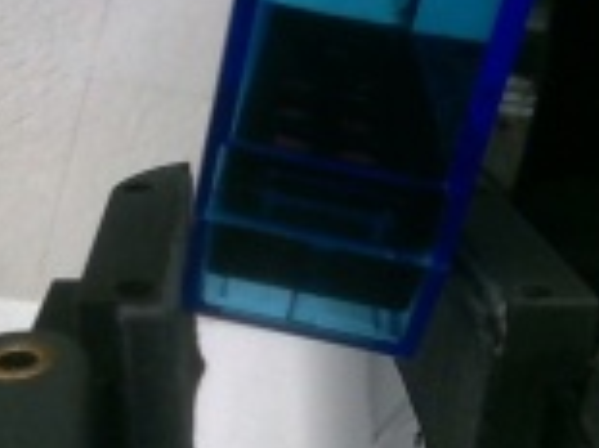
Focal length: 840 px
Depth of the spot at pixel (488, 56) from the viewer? approximately 90 millimetres
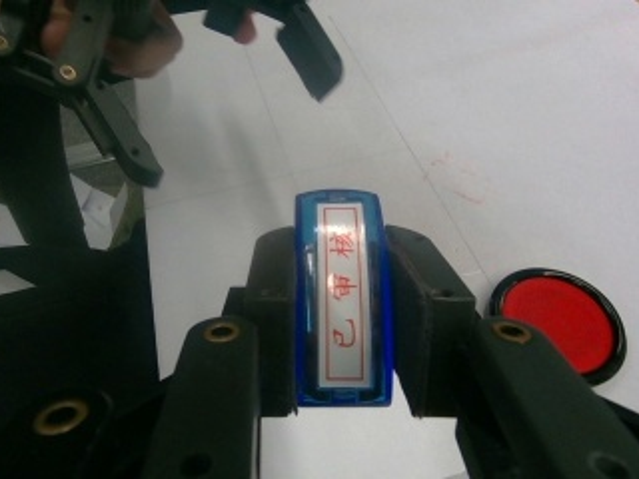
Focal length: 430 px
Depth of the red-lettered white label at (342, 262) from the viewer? approximately 94 millimetres
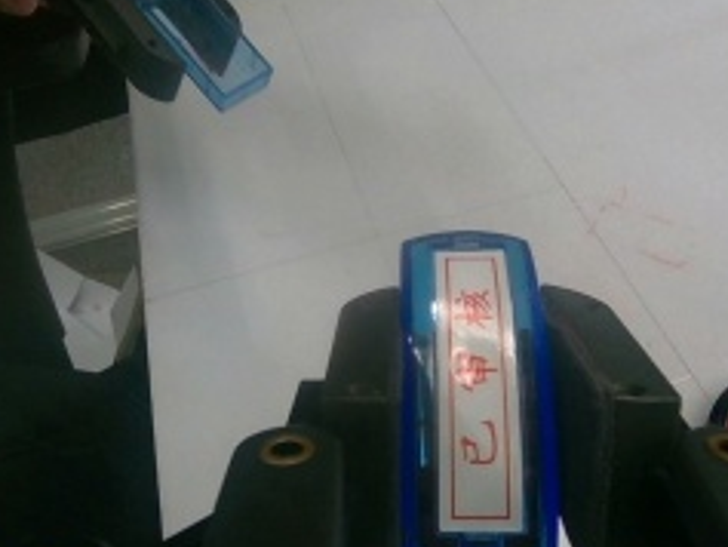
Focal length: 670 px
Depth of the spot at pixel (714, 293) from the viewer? approximately 262 millimetres
